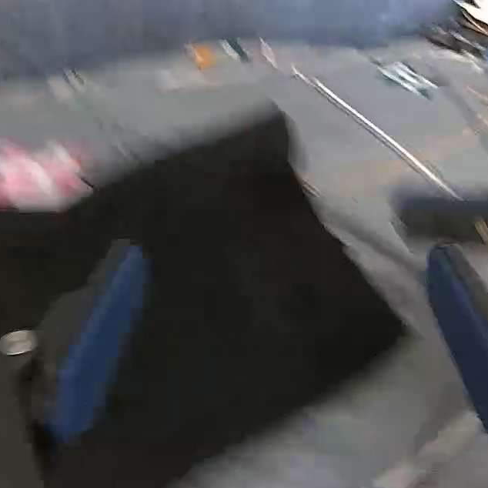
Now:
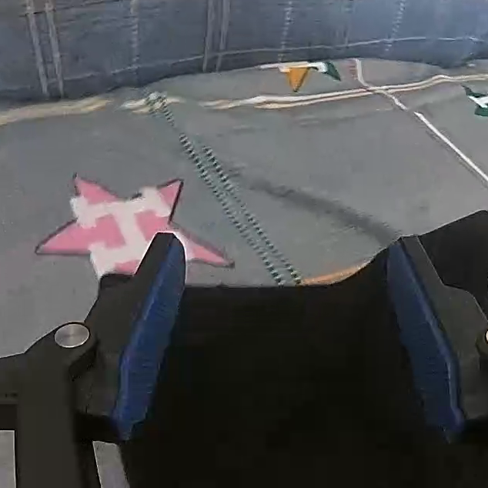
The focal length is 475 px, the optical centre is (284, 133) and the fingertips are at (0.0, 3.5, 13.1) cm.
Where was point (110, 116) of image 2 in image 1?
[35, 96]
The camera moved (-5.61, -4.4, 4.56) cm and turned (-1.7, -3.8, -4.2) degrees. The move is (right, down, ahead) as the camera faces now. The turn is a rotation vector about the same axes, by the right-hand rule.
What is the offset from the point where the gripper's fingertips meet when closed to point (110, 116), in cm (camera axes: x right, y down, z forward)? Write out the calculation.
In image 1: (35, 96)
Lens distortion: too large to triangulate
Depth by eye: about 34.5 cm
Right of the camera: about -13.2 cm
Down from the camera: about -1.3 cm
Offset = (right, down, depth) - fingertips = (-13.2, -1.3, 34.5) - (0.0, 3.5, 13.1) = (-13.2, -4.8, 21.4) cm
Would closing now pinch that exact spot? no
